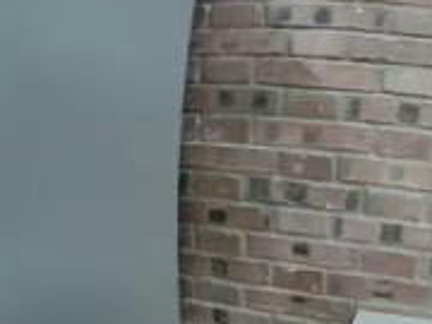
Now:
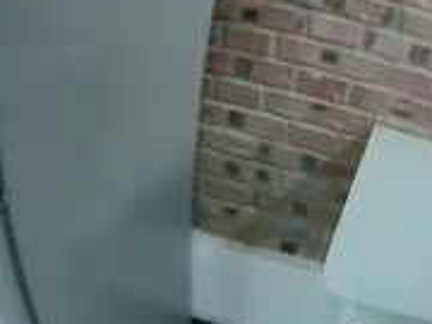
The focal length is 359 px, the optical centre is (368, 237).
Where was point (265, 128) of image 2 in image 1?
[249, 323]
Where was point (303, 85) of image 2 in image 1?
[280, 279]
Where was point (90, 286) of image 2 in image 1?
out of view
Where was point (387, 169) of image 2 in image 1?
out of view
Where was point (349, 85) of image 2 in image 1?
[324, 274]
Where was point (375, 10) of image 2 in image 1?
[338, 196]
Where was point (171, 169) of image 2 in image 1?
out of view
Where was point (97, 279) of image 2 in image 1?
out of view
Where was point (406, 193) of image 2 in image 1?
out of view
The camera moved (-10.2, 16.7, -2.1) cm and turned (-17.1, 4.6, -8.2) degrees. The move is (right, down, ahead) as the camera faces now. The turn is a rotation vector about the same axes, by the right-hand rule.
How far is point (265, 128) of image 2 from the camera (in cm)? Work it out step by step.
Match in image 1: (249, 323)
Lens distortion: too large to triangulate
Depth by eye ≈ 78.6 cm
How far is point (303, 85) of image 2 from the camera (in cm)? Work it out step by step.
Match in image 1: (280, 279)
Lens distortion: too large to triangulate
Depth by eye ≈ 73.8 cm
